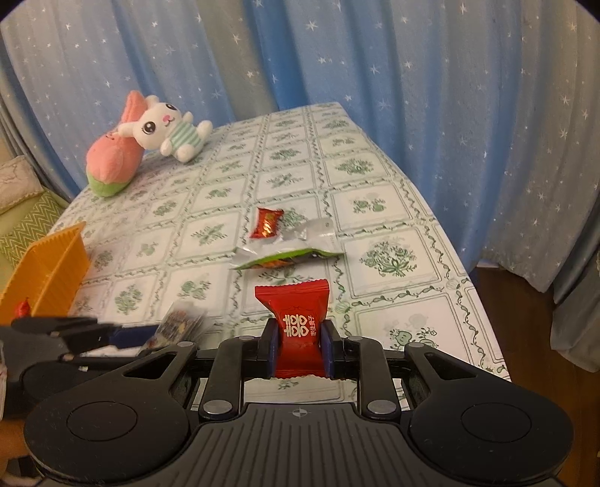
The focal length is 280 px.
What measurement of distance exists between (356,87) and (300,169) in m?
0.419

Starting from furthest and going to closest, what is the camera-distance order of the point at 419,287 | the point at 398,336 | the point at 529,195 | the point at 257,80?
the point at 529,195
the point at 257,80
the point at 419,287
the point at 398,336

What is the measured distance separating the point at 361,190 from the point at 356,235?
8.0 cm

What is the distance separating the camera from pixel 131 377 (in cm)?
6.2

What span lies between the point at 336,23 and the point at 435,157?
47.6 centimetres

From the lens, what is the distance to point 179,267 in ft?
1.039

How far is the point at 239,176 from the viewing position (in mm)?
432

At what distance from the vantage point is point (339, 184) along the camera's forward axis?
359 millimetres

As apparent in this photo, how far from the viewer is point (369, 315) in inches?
8.87

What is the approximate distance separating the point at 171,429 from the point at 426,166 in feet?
2.873

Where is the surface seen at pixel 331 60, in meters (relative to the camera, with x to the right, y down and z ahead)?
(0.083, -0.511, 0.583)

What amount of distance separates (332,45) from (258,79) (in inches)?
8.24

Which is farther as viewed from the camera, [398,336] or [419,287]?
[419,287]

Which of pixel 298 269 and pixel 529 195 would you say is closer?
pixel 298 269

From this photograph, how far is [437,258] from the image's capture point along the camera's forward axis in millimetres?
247

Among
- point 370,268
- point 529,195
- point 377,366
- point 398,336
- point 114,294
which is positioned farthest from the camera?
point 529,195

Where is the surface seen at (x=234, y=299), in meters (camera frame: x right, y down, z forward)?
(-0.063, 0.039, 0.267)

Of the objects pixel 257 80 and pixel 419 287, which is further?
pixel 257 80

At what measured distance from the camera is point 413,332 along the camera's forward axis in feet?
0.671

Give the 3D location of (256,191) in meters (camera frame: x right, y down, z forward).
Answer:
(-0.060, -0.096, 0.387)

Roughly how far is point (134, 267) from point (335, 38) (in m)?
0.670

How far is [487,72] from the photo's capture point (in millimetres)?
444

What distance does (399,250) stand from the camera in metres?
0.266
